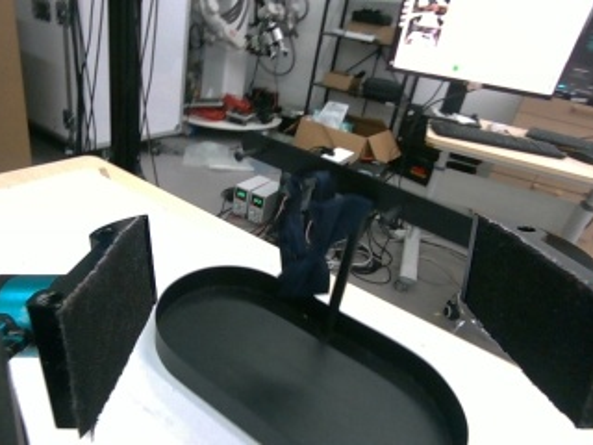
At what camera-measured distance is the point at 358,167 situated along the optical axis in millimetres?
1884

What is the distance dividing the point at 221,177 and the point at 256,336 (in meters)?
2.03

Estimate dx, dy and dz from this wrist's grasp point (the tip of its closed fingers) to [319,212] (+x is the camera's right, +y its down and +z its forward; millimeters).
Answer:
(17, -14, 208)

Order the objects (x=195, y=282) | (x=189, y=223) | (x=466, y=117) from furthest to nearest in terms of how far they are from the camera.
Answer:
(x=466, y=117) → (x=189, y=223) → (x=195, y=282)

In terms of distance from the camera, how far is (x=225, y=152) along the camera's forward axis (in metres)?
2.66

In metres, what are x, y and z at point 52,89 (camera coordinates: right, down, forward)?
(-1.262, -0.687, 1.984)

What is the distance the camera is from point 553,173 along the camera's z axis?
1.28m

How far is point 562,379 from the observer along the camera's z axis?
0.07 meters

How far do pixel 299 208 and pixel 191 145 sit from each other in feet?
8.35

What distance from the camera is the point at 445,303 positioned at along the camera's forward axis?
1.66 meters

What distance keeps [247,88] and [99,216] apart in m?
3.05

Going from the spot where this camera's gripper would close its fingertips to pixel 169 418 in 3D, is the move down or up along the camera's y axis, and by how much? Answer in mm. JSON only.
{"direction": "down", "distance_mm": 150}

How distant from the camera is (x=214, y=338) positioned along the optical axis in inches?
15.56

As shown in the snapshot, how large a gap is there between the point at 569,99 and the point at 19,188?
5.800 feet

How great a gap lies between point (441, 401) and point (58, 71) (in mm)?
2238

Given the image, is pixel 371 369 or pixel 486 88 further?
pixel 486 88

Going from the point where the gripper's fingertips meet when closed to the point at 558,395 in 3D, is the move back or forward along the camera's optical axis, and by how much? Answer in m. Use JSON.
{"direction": "back", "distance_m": 0.037}

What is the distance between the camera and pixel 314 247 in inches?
13.43

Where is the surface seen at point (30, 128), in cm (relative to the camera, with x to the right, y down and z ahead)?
(-151.0, -53.2, 216.8)

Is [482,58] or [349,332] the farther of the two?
[482,58]

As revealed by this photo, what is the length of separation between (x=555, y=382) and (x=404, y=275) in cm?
168.0

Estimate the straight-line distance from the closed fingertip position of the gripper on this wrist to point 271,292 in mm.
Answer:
352

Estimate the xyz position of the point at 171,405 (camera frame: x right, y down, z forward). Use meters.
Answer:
(-0.103, 0.150, 0.323)

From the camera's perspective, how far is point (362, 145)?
2576 millimetres

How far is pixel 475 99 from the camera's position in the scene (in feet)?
9.00

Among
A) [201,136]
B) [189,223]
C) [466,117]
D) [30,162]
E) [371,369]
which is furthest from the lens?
[201,136]

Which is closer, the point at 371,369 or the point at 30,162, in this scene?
the point at 371,369
